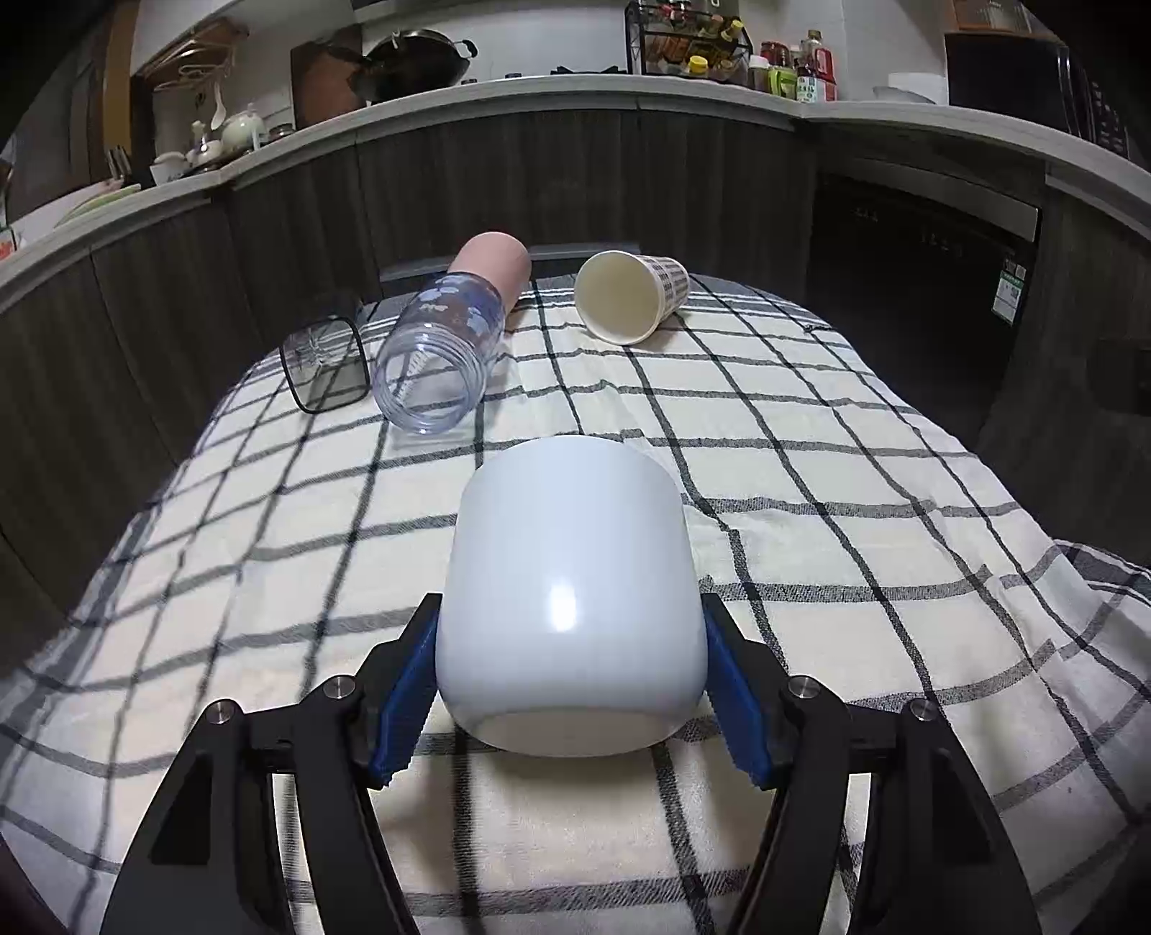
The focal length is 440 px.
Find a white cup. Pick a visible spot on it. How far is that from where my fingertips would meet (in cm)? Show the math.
Where the fingertips would meet: at (570, 603), depth: about 13.1 cm
White cup: at (572, 598), depth: about 8.3 cm
Forward = object depth - fingertip depth = 8.3 - 13.1 = -4.8 cm
Right of the fingertips: about 0.1 cm
Down from the fingertips: about -1.4 cm
Straight-line distance = sqrt(forward^2 + right^2 + down^2) = sqrt((-4.8)^2 + 0.1^2 + (-1.4)^2) = 5.0 cm
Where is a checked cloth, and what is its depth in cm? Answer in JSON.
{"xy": [828, 504], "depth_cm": 18.4}
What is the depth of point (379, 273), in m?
0.838
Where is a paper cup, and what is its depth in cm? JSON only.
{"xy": [630, 295], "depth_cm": 29.5}
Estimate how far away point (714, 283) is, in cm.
43.8
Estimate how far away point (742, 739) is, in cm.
7.1
